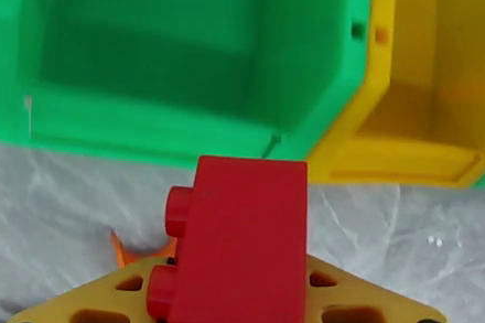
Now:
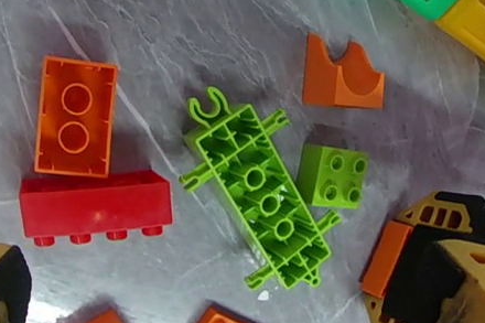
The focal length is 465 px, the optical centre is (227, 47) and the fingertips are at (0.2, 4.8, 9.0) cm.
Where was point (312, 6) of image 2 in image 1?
[108, 198]
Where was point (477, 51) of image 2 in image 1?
[372, 178]
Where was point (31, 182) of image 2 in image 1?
out of view
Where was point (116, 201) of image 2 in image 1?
out of view
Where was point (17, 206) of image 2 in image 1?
out of view
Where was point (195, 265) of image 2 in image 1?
out of view
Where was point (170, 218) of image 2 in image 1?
out of view
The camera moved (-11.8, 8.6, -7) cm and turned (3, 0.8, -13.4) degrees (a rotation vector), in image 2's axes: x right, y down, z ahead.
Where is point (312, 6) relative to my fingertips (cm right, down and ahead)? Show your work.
Same point in image 1: (108, 198)
Lens distortion: small
With the camera's turn undone = (108, 198) rotated by (-3, -0.8, 13.4) degrees = (64, 192)
Parallax in x = 64 − 312 = -248 px
Pixels from centre = 64 − 227 = -163 px
Depth = (focal length × move right − pixels from centre × move ahead) ÷ parallax = (465 × (-11.8) − (-163) × (-7)) ÷ (-248) = (-5487 − 1141) ÷ (-248) = -6628 ÷ (-248) = 26.7 cm
Right of the camera = (x − centre x) × depth ÷ focal length = (312 − 227) × 26.7 ÷ 465 = 4.9 cm
Down from the camera = (y − centre y) × depth ÷ focal length = (6 − 47) × 26.7 ÷ 465 = -2.4 cm
Offset = (right, down, depth) − fingertips = (4.9, -2.4, 26.7) − (0.2, 4.8, 9.0) = (4.7, -7.2, 17.7) cm
If I closed now, would that point be between the fingertips? no
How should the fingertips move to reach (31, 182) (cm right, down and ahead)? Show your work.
Same point in image 1: out of view, so can't triangulate
Estimated depth ≈ 17.9 cm
Right of the camera ≈ -8.4 cm
Down from the camera ≈ 5.8 cm
Offset = (right, down, depth) − fingertips = (-8.4, 5.8, 17.9) − (0.2, 4.8, 9.0) = (-8.6, 1.0, 8.9) cm
If I closed now, would that point be between the fingertips? no
